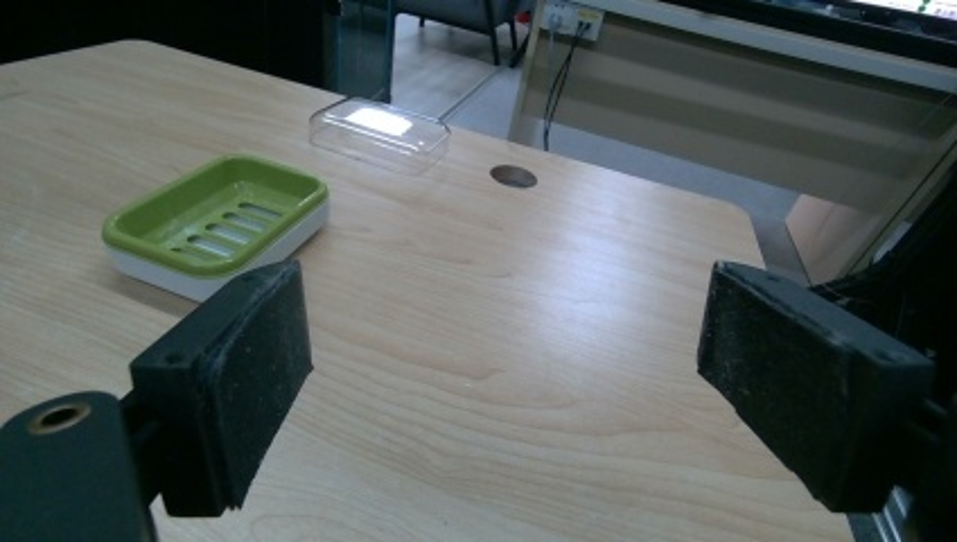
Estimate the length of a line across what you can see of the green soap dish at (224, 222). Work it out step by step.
Actual size ≈ 13.6 cm
Opposite edges: (126, 272), (313, 176)
Size in the image = √((313 - 126)² + (272 - 176)²) = 210 px
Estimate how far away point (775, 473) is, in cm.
26.9
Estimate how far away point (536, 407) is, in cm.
28.0
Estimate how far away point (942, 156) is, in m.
1.225
